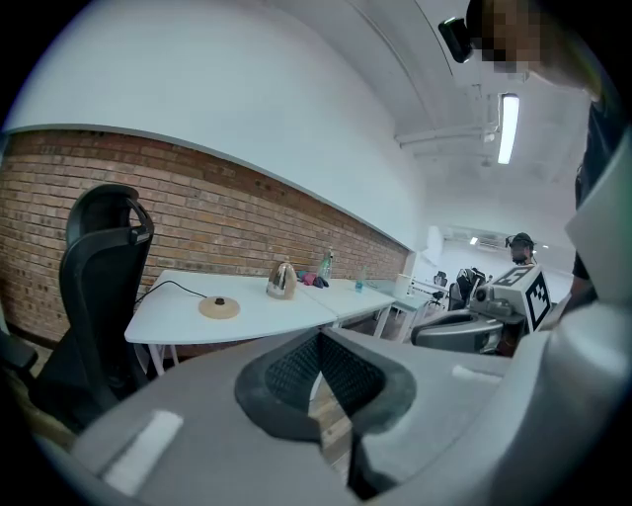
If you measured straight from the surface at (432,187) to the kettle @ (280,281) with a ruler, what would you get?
427.1 cm
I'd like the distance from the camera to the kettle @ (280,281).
76.1 cm
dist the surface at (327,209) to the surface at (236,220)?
79.8 cm
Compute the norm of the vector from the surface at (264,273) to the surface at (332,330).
104.3 cm
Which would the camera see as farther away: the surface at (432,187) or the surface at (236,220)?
The surface at (432,187)
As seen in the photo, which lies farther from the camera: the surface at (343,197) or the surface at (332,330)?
The surface at (343,197)
